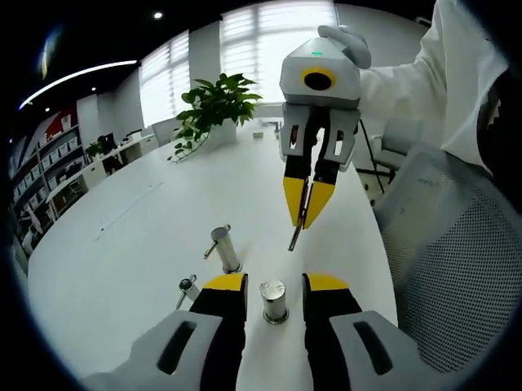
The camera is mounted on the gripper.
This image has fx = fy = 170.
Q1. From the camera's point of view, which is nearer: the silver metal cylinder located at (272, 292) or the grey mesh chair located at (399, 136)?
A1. silver metal cylinder

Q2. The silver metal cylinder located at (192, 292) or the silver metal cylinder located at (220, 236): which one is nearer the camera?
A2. silver metal cylinder located at (192, 292)

